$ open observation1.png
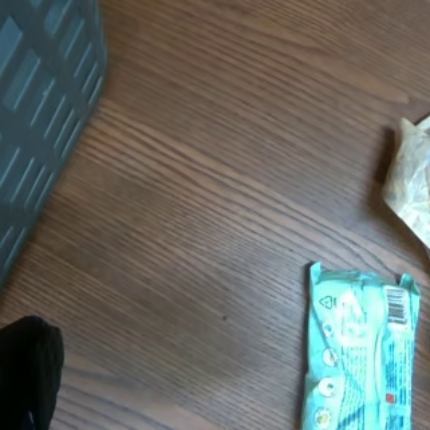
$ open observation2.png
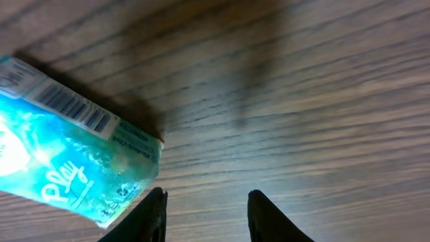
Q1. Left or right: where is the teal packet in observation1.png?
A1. right

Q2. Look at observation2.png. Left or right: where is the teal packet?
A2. left

